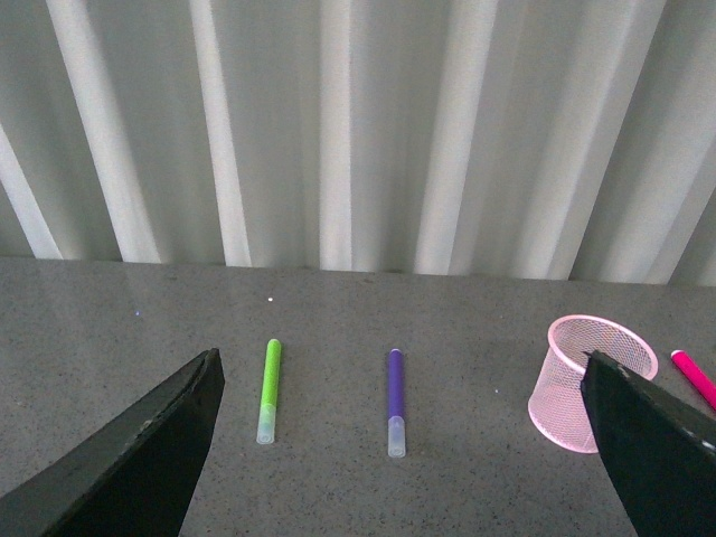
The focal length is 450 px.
Q: How far is the surface at (149, 491) from the surface at (305, 43)?
A: 56.7 centimeters.
Q: How far from the camera would you say the surface at (149, 491) is?
A: 7.2 centimeters.
Q: What depth does the camera see the surface at (305, 43) at?
A: 54.1 centimeters.
